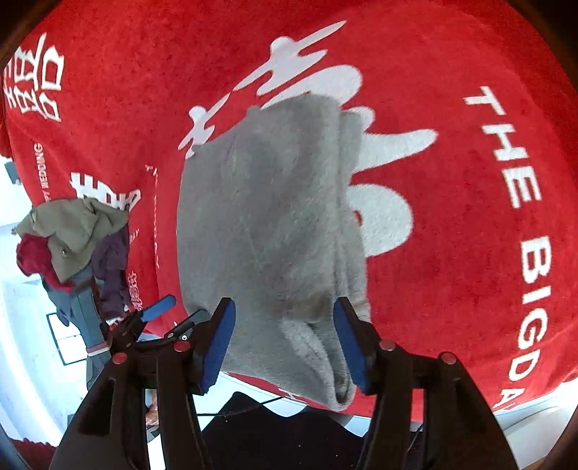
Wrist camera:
nearer the camera? the point at (x=183, y=90) or the point at (x=351, y=196)
[a] the point at (x=183, y=90) [b] the point at (x=351, y=196)
b
nearer the camera? the point at (x=206, y=364) or the point at (x=121, y=286)
[a] the point at (x=206, y=364) [b] the point at (x=121, y=286)
a
How much distance separates the camera from the point at (x=436, y=84)?
[a] 16.1 centimeters [b] 11.2 centimeters
b
the depth at the point at (x=317, y=364)?
[a] 13.6 centimeters [b] 22.5 centimeters [c] 37.3 centimeters [d] 8.2 centimeters
a
Estimate the distance between the camera and the point at (x=447, y=310).
[a] 4.0 centimeters [b] 12.3 centimeters [c] 7.0 centimeters
b
